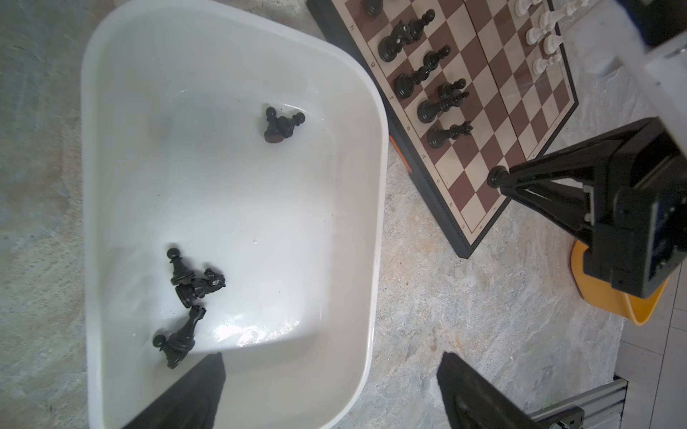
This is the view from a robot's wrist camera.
**from the fingertips to the black pawn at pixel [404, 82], what's the x, y, z offset in mm? axes are x right, y up, z backward.**
(67, 175, -124)

